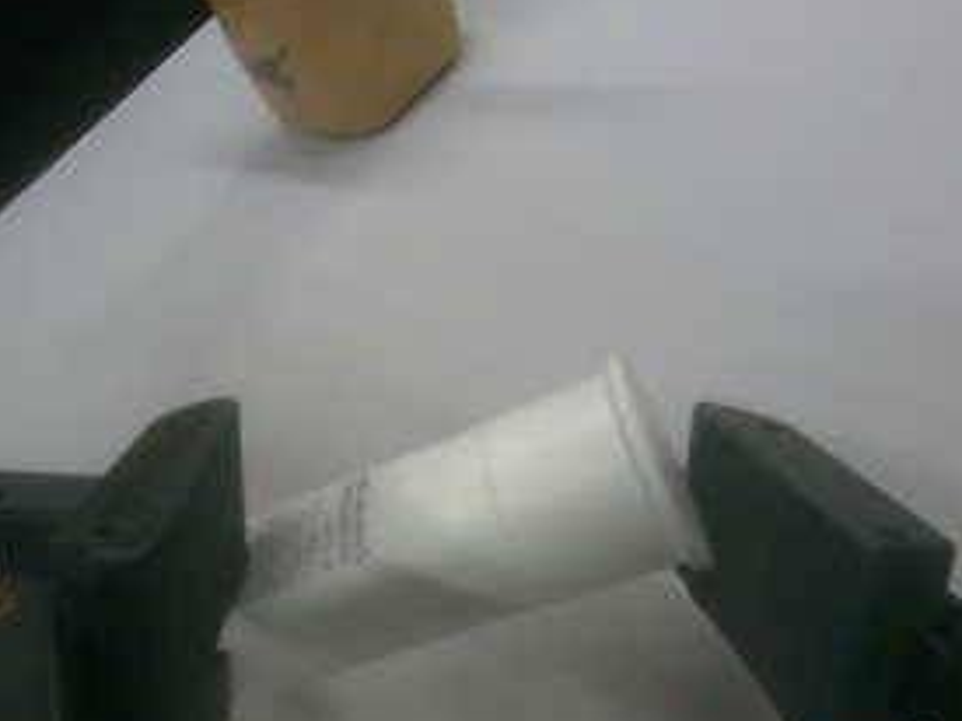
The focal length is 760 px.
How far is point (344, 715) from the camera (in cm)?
13.6
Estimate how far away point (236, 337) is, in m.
0.231
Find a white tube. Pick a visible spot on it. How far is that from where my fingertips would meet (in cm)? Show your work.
Where the fingertips would meet: at (457, 446), depth ≈ 11.2 cm
White tube: at (536, 512), depth ≈ 8.9 cm
Ahead = object depth - fingertip depth = 8.9 - 11.2 = -2.3 cm
Right of the fingertips ≈ 0.7 cm
Down from the fingertips ≈ 0.6 cm
Total distance = √(ahead² + right² + down²) = √((-2.3)² + 0.7² + 0.6²) = 2.5 cm
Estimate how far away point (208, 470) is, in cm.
8.1
